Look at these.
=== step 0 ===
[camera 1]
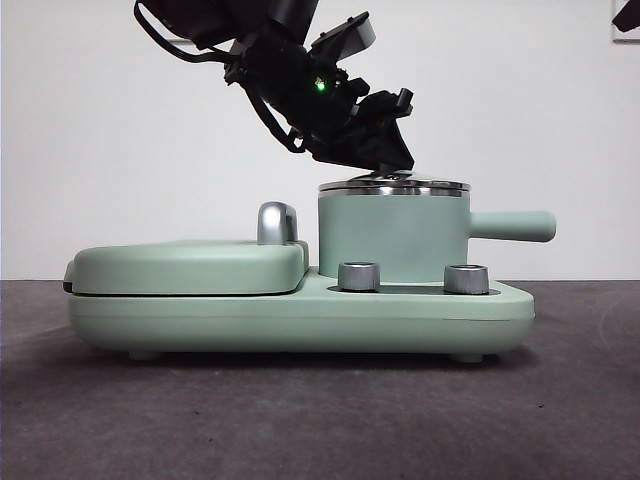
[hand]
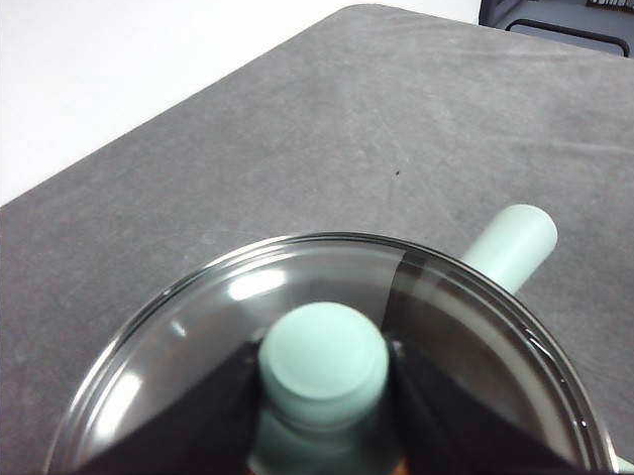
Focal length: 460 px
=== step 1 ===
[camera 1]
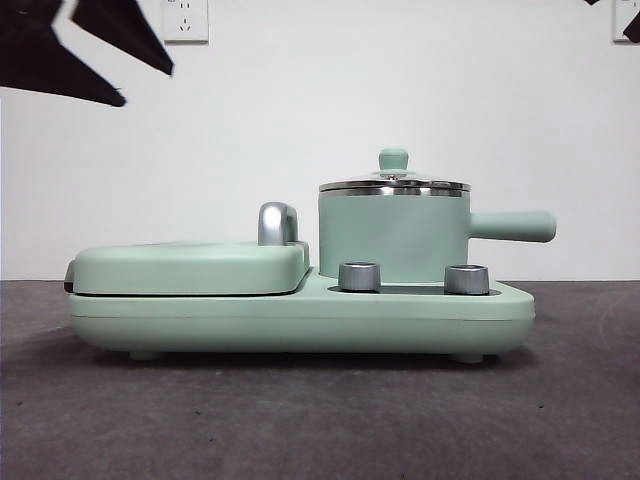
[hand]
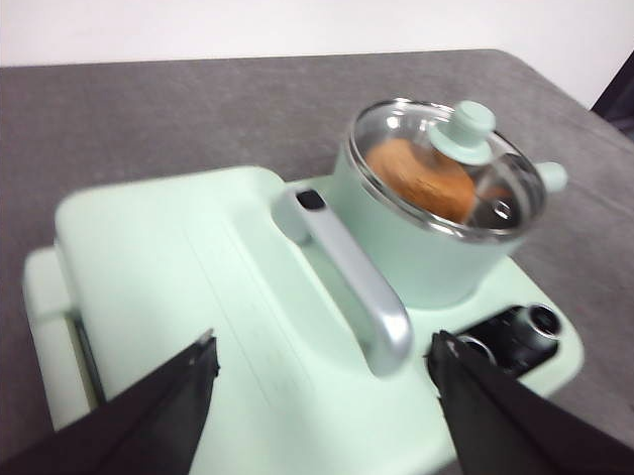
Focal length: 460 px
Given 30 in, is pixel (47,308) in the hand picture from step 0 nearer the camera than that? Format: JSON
{"value": true}
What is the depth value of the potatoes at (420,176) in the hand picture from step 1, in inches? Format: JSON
{"value_in": 13.3}
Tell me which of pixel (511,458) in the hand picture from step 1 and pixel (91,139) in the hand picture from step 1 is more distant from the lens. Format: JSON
{"value": "pixel (91,139) in the hand picture from step 1"}
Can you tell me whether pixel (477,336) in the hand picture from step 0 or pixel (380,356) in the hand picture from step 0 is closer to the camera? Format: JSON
{"value": "pixel (380,356) in the hand picture from step 0"}
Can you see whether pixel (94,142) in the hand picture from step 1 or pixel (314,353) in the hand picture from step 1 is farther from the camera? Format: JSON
{"value": "pixel (94,142) in the hand picture from step 1"}
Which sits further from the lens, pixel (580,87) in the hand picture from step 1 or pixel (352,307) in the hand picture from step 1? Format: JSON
{"value": "pixel (580,87) in the hand picture from step 1"}
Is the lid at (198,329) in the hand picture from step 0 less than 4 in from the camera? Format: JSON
{"value": false}
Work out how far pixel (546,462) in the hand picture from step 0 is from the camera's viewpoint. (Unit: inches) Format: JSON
{"value_in": 2.6}
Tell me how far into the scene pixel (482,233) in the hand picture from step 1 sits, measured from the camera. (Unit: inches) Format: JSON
{"value_in": 11.4}
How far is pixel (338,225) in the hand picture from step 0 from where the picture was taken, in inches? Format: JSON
{"value_in": 15.7}
